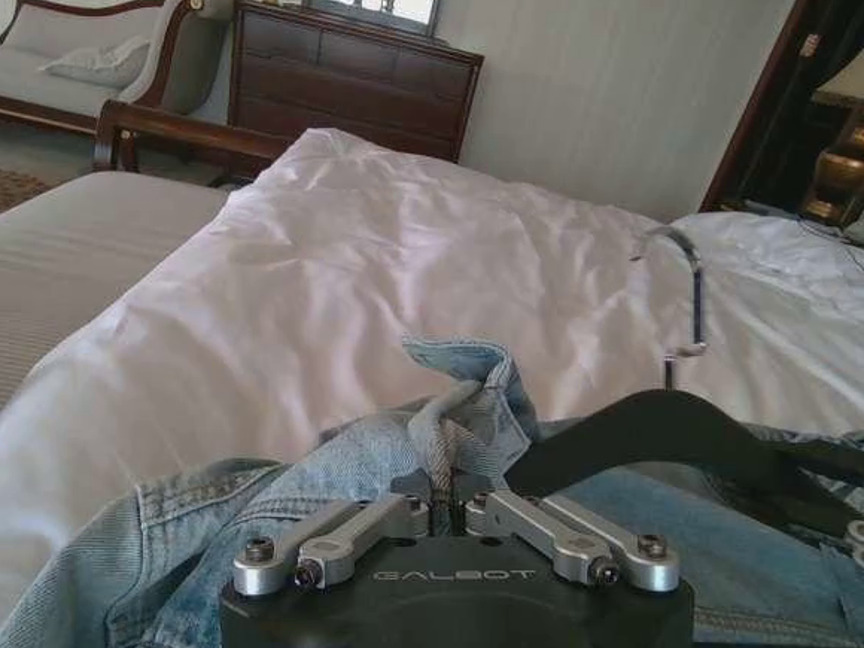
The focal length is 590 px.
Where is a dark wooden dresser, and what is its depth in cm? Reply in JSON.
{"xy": [310, 69], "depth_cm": 272.6}
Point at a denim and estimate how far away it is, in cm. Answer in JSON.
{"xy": [115, 620], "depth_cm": 23.6}
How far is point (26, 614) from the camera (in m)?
0.21
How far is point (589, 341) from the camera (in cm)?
68.4
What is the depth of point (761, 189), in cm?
331.9
